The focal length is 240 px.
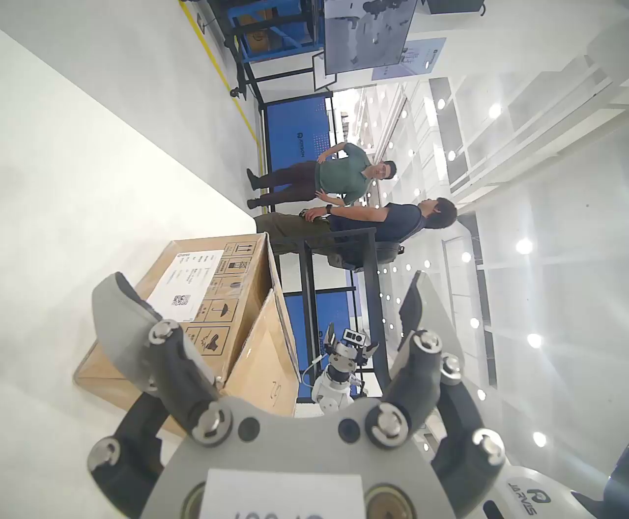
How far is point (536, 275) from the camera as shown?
13.161ft

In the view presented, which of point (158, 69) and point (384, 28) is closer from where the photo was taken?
point (158, 69)

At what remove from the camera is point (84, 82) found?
0.851 meters

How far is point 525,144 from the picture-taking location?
3.310 meters

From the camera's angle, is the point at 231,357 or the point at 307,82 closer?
the point at 231,357

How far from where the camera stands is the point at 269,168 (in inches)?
131.40

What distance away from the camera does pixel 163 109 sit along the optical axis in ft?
4.451

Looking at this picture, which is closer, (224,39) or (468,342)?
(224,39)

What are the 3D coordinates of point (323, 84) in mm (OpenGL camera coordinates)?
(286, 2234, -2858)

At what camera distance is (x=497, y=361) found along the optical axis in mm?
4731

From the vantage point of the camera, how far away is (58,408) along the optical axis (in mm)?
193

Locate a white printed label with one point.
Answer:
(192,280)

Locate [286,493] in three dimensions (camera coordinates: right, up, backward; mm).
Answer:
(-3, -45, -44)

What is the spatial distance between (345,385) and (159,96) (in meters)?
1.757

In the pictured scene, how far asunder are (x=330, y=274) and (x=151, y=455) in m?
3.078

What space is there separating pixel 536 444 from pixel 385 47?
6.340 meters

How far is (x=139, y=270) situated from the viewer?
12.45 inches

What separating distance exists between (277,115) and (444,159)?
3633 mm
